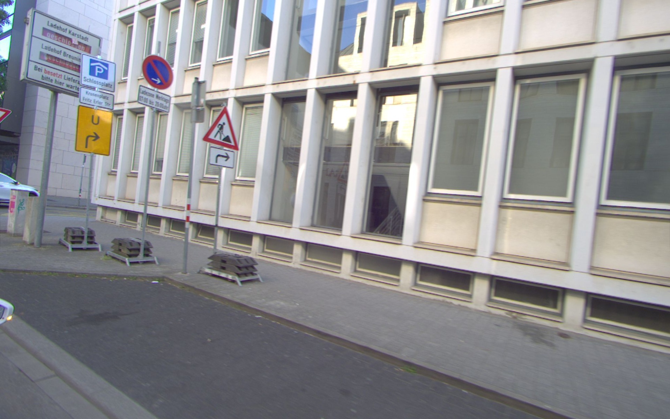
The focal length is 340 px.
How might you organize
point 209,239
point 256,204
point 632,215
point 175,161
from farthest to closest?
point 175,161 > point 209,239 > point 256,204 > point 632,215

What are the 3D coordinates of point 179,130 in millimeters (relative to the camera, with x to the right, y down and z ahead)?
(-4791, -2588, 10492)

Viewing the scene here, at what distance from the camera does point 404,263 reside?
6.47m

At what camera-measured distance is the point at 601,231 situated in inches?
199

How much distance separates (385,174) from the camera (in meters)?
8.69

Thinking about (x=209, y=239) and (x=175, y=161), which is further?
(x=175, y=161)

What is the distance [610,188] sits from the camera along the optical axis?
5.12m

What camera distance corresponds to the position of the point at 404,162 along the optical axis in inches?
278

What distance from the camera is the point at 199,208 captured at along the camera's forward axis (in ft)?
32.1

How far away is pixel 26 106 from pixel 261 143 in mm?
28086

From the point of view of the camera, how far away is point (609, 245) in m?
5.00

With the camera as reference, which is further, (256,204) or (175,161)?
(175,161)

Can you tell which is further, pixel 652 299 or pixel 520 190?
pixel 520 190

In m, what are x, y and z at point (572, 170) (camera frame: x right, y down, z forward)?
(3.66, -0.72, 5.35)

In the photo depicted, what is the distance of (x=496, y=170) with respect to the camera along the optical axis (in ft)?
18.4

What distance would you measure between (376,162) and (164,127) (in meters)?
7.57

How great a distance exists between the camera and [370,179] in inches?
289

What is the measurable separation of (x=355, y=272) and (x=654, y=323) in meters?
4.71

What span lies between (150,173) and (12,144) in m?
23.2

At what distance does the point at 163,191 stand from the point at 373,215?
8.32 m

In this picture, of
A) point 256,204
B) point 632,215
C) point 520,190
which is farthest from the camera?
point 256,204

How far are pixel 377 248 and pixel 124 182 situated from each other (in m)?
9.72

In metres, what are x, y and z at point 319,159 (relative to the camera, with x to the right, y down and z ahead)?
(-0.38, -1.31, 7.90)
